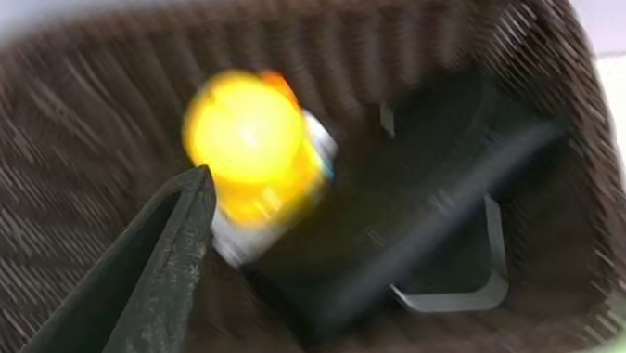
Give me the range from the camera to the spot at pixel (90, 247). Reply in plain English. It's roughly 350 mm from the lens.
The spot at pixel (606, 289) vs the spot at pixel (32, 189), which is nearer the lens? Reply in plain English. Should be the spot at pixel (606, 289).
How far does the camera sit from the spot at pixel (76, 325)? Reply in plain English. 86 mm.
How far back from the lens is the spot at pixel (320, 0)? Reply in plain English. Estimated at 310 mm.
Depth to the spot at pixel (65, 194), please. Reply in plain English. Estimated at 342 mm.
I need to know if the spot at pixel (518, 91) is closer than 500 mm to the camera. yes
what's the real distance the spot at pixel (65, 194) to the spot at pixel (32, 189)
Reply in plain English. Looks like 24 mm.
How far apart are the spot at pixel (518, 91) and the spot at pixel (320, 0) in real space, point to point? Reply in plain English. About 118 mm, straight-line.
